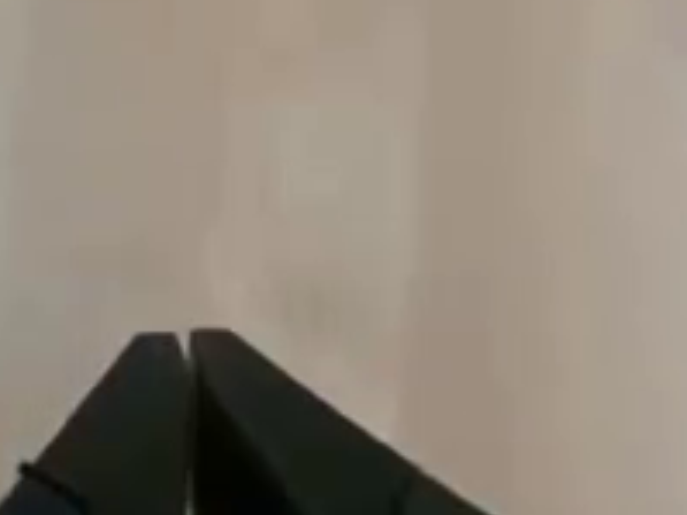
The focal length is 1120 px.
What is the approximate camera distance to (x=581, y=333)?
28.1 centimetres

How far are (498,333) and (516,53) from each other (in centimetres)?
6.7

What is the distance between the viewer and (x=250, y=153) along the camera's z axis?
23.7 cm

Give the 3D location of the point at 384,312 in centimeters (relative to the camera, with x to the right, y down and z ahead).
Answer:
(0.8, 1.2, 25.1)

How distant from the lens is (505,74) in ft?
0.914

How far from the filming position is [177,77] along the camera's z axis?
0.230 metres

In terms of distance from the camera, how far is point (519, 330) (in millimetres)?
271

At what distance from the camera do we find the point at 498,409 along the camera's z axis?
265 millimetres

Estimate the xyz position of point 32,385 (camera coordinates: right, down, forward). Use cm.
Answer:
(-5.8, 2.4, 20.5)

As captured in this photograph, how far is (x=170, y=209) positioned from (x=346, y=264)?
0.043 metres

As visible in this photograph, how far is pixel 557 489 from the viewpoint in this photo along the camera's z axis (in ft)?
0.888

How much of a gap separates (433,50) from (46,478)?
0.692ft

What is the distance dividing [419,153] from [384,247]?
0.024 metres

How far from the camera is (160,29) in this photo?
9.02 inches

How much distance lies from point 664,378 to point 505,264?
52 mm

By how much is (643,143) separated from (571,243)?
0.036 m

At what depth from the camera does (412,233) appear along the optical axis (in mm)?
258

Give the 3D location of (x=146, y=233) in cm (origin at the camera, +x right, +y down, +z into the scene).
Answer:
(-3.9, -0.5, 22.2)
